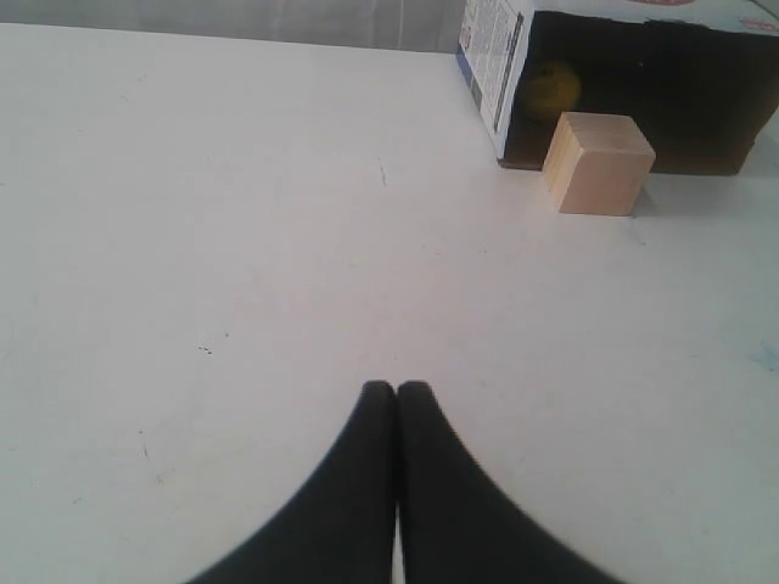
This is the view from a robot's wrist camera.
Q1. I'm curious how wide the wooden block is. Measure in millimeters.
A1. 85 mm

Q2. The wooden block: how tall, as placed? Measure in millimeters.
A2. 69 mm

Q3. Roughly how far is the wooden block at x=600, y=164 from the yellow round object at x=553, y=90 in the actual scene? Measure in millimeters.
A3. 78 mm

